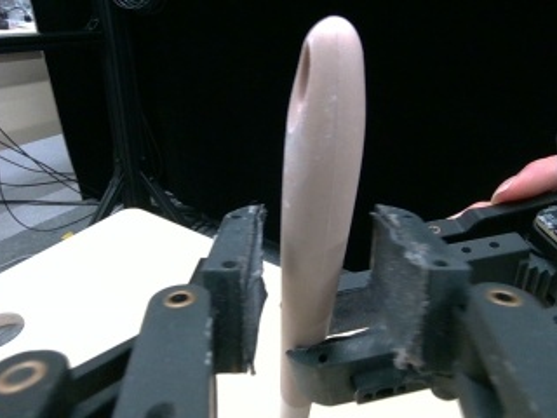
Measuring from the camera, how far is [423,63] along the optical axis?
2.693ft

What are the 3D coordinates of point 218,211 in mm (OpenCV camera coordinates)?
(-211, 9, 1344)

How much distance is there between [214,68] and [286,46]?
0.25 metres

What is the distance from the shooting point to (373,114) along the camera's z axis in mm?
923

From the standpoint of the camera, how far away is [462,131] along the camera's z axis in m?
0.83

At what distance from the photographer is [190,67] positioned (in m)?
1.14

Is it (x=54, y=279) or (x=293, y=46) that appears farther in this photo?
(x=293, y=46)

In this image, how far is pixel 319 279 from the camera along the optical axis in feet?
0.35

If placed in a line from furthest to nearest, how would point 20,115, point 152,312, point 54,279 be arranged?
point 20,115 → point 54,279 → point 152,312

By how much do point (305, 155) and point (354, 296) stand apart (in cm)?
6.7

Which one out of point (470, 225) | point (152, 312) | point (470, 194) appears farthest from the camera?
point (470, 194)

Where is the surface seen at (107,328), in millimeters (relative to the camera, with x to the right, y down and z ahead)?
(-180, 126, 401)

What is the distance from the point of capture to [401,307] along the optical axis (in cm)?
8.3

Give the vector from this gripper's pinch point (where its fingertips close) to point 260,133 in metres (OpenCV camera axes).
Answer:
(-0.065, -0.228, 0.993)

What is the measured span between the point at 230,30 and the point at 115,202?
0.81 m

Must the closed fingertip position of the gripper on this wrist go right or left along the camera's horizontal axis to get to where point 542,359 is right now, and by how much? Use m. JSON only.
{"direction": "right", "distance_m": 0.025}

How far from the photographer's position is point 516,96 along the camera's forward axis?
0.75 metres

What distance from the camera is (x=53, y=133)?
167.5 cm

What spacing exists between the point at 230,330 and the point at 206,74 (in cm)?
114.6

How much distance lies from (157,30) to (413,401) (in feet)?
3.90

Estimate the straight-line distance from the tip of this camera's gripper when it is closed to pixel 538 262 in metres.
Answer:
0.08

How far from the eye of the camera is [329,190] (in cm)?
9.8

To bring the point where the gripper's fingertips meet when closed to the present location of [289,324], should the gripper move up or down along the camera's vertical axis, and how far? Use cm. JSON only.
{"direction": "down", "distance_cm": 2.8}

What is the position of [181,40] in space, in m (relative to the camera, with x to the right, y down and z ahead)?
(-0.284, -0.496, 1.121)

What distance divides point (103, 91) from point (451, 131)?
3.660ft

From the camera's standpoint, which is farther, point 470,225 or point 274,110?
point 274,110
